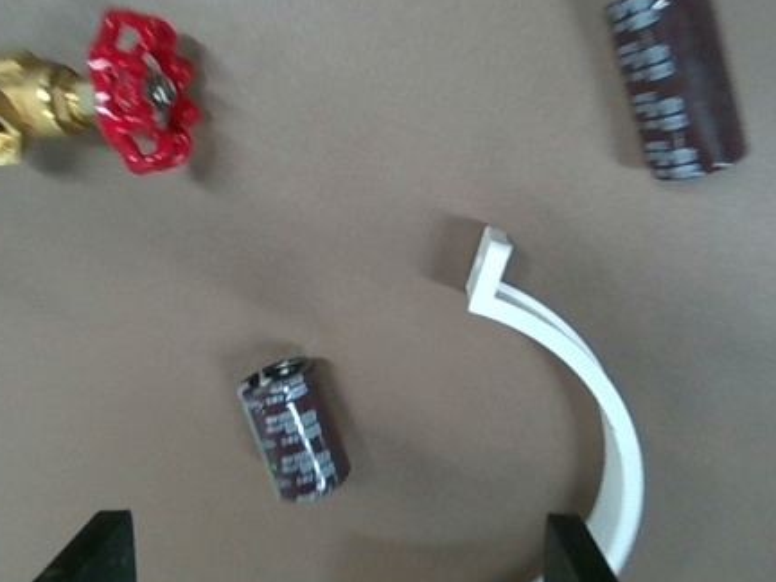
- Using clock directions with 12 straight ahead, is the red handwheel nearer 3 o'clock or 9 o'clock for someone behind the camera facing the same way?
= 9 o'clock
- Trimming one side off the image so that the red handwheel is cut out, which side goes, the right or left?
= left
